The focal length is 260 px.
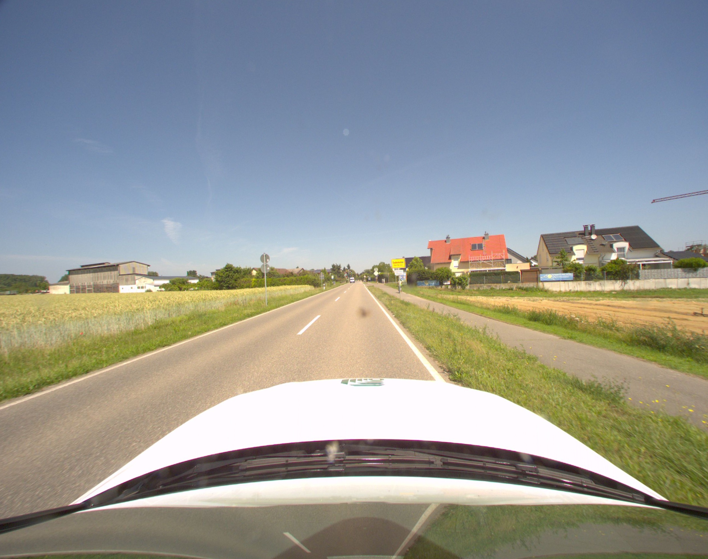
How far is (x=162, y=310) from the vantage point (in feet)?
36.2

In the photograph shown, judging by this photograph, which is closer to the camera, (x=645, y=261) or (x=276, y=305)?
(x=276, y=305)

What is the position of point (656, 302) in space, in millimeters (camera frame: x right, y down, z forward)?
(25439, 2044, 22669)

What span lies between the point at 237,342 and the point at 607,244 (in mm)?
60767

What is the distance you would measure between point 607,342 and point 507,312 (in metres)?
5.85

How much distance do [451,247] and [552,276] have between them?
2050 cm

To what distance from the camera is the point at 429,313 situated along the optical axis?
11.6 m

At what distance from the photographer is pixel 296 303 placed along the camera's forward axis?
63.5 ft

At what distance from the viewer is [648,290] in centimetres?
3433

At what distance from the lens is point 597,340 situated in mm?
7566

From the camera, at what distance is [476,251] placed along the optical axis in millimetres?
53353

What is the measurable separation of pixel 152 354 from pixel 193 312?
642 centimetres

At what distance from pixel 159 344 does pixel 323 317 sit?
5647 millimetres

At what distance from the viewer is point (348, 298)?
22.3m

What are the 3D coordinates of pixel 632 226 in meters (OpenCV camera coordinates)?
(49.59, -9.27, 48.04)

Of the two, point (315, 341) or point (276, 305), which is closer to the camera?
point (315, 341)

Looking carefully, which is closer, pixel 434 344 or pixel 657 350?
pixel 434 344

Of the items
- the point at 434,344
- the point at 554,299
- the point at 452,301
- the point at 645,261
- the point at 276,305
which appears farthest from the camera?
the point at 645,261

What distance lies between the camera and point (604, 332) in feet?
26.6

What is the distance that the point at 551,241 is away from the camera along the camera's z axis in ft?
167

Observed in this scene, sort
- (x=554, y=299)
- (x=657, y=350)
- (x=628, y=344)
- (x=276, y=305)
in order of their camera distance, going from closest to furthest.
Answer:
(x=657, y=350) → (x=628, y=344) → (x=276, y=305) → (x=554, y=299)

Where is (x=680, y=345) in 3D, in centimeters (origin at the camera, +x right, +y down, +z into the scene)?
(759, 157, 626)

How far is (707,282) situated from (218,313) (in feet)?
175
